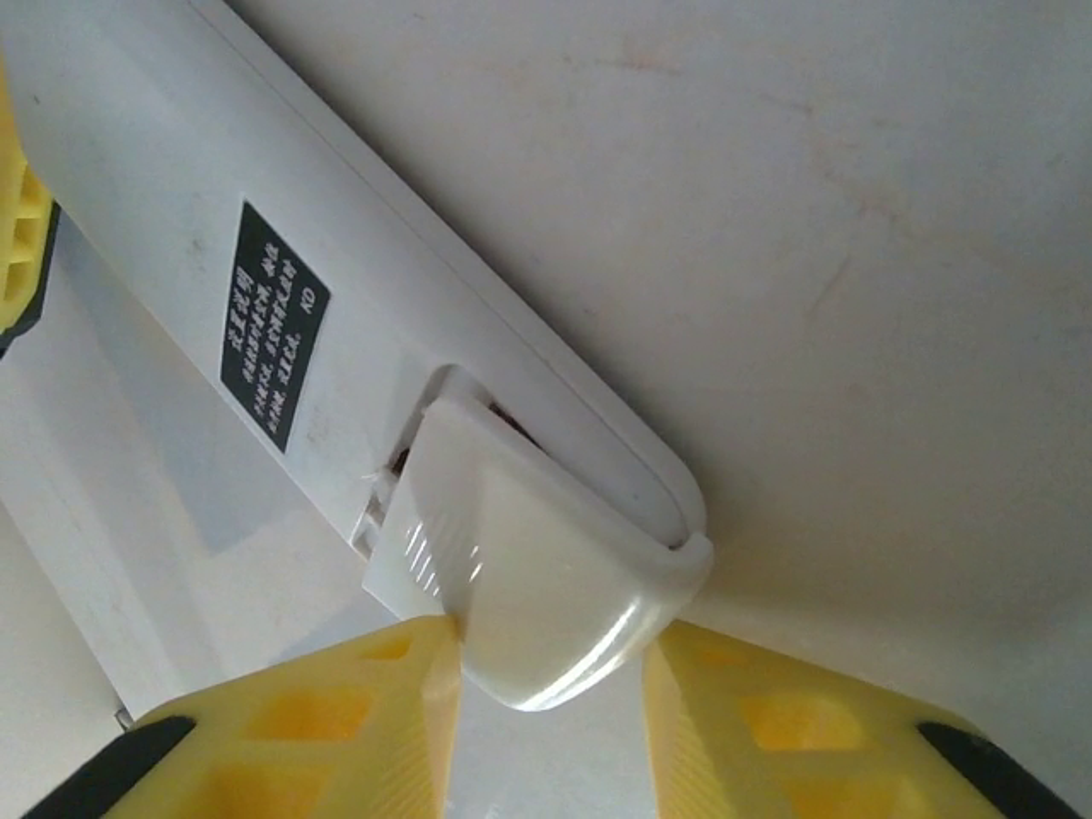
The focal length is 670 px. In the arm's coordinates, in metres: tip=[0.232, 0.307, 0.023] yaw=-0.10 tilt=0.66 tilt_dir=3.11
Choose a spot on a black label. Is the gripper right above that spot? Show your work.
Black label: at (278, 299)
Where the gripper would land: (552, 649)
Error right in the picture ~ -0.037 m
Error up in the picture ~ 0.046 m
Picture right, in the arm's axes = (cos(yaw), sin(yaw)) = (cos(-0.10), sin(-0.10)) = (0.995, -0.100)
Picture up, in the arm's axes = (-sin(yaw), cos(yaw)) = (0.100, 0.995)
Move = error right * picture right + error up * picture up = -0.037 * (0.995, -0.100) + 0.046 * (0.100, 0.995) = (-0.032, 0.049) m
Target = tip + move = (0.232, 0.307) + (-0.032, 0.049) = (0.200, 0.356) m
Distance to move = sqrt((-0.032)**2 + 0.049**2) = 0.059 m
Lined up (within 0.02 m)? 0.059 >= 0.02, so no
